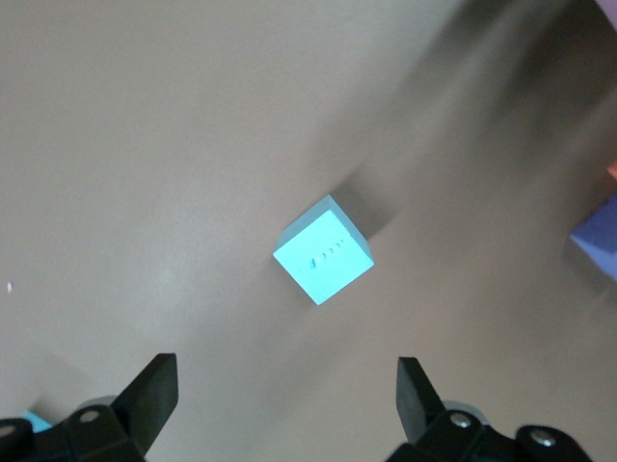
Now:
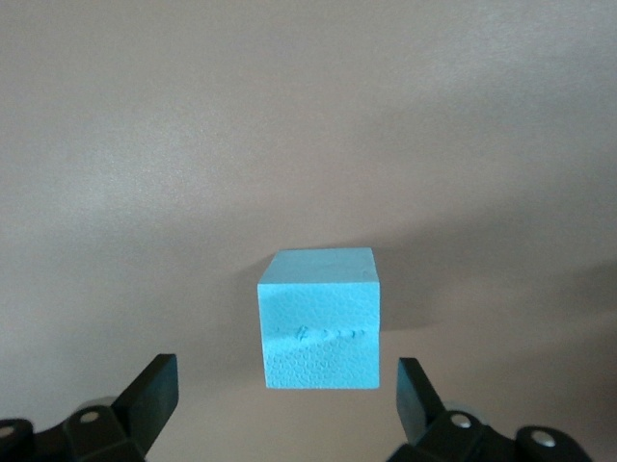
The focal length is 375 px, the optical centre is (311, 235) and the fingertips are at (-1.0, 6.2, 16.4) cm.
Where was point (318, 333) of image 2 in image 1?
[321, 257]
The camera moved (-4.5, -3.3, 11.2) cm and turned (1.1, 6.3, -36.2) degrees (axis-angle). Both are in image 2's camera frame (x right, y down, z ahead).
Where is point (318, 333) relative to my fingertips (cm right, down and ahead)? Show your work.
Same point in image 1: (321, 257)
Lens distortion: small
Without the rotation = (321, 257) rotated by (-1.1, -6.3, 36.2) degrees = (265, 253)
Parallax in y = 253 - 333 = -80 px
Pixels from centre = 253 - 235 = 18 px
Depth = (focal length * move down - pixels from centre * move ahead) / parallax = (375 * (-3.3) - 18 * 11.2) / (-80) = (-1237.5 - 201.6) / (-80) = -1439.1 / (-80) = 18.0 cm
Right of the camera = (x - centre x) * depth / focal length = (318 - 311) * 18.0 / 375 = 0.3 cm
Down from the camera = (y - centre y) * depth / focal length = (333 - 235) * 18.0 / 375 = 4.7 cm
From the fingertips = (right, down, depth) - fingertips = (0.3, 4.7, 18.0) - (-1.0, 6.2, 16.4) = (1.3, -1.5, 1.6) cm
Between the fingers? no
